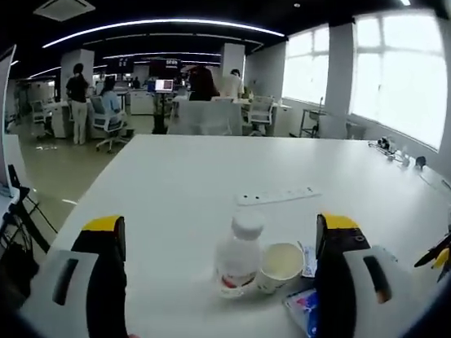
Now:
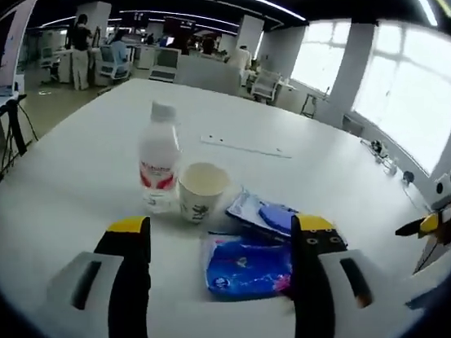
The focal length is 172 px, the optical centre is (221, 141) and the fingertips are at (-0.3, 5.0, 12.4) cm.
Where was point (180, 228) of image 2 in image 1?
[259, 302]
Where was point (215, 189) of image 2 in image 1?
[295, 268]
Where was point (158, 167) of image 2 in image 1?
[246, 275]
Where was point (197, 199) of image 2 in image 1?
[281, 282]
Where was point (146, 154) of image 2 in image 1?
[234, 268]
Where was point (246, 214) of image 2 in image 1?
[313, 270]
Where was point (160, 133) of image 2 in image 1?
[248, 250]
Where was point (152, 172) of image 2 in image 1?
[240, 279]
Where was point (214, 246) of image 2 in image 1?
[306, 311]
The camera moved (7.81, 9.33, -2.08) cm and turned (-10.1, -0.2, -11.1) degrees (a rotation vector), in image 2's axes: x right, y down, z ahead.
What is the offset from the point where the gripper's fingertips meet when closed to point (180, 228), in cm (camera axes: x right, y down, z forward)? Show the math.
In image 1: (259, 302)
Lens distortion: too large to triangulate
Estimated depth ≈ 23.6 cm
Right of the camera ≈ -6.2 cm
Down from the camera ≈ 13.4 cm
From the fingertips = (right, down, depth) - fingertips = (-6.2, 13.4, 23.6) - (-0.3, 5.0, 12.4) = (-5.9, 8.4, 11.2) cm
If I closed now, would that point be between the fingertips? no
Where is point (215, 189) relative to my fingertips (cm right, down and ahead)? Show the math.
In image 1: (295, 268)
Lens distortion: too large to triangulate
Estimated depth ≈ 22.4 cm
Right of the camera ≈ -0.7 cm
Down from the camera ≈ 6.4 cm
From the fingertips = (right, down, depth) - fingertips = (-0.7, 6.4, 22.4) - (-0.3, 5.0, 12.4) = (-0.4, 1.4, 10.0) cm
If I closed now, would that point be between the fingertips? no
